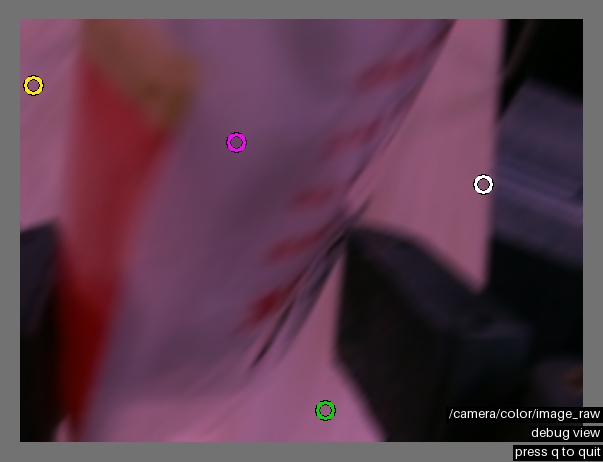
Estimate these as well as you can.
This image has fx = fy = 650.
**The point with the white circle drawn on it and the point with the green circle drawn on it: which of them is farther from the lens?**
The point with the white circle drawn on it lies farther out.

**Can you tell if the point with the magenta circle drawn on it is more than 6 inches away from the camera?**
no

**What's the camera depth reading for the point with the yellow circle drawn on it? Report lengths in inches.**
10.2 inches from the camera.

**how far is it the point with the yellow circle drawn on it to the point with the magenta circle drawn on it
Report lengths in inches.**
Just about 8.4 inches.

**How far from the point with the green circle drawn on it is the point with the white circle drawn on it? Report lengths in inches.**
5.6 inches or so.

